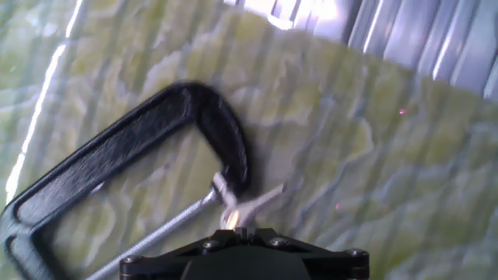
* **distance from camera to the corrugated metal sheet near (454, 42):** 380 millimetres.
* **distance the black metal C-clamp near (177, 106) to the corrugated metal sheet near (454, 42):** 306 millimetres.
